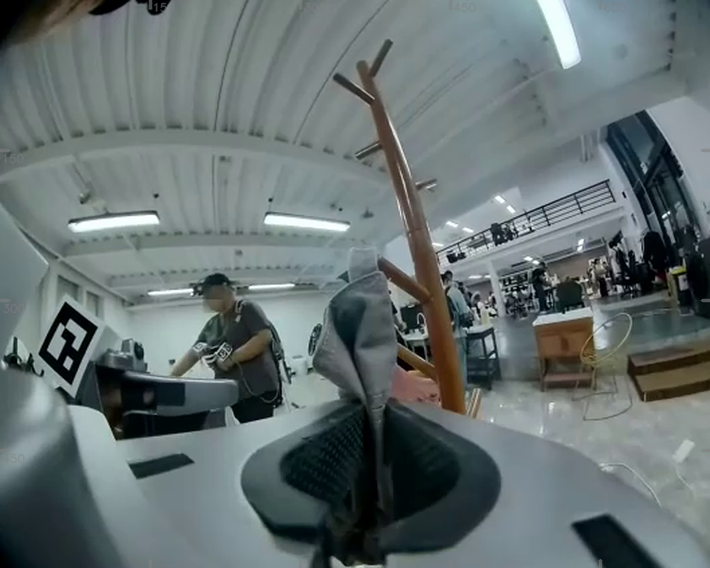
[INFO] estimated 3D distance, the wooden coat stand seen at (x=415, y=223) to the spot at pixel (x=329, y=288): 4.9 m
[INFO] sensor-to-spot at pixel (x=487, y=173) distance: 2.5 m
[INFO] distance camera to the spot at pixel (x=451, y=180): 2.9 m
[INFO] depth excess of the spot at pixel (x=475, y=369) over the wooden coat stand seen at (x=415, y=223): 2.3 m
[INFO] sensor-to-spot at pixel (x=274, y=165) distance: 2.2 m
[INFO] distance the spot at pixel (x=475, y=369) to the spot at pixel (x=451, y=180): 3.0 m
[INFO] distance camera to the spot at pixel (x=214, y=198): 2.5 m
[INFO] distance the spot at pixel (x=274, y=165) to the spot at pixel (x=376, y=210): 1.9 m
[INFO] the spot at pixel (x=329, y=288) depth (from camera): 5.1 m
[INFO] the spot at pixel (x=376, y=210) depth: 3.6 m
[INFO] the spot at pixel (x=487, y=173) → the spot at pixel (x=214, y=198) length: 3.9 m
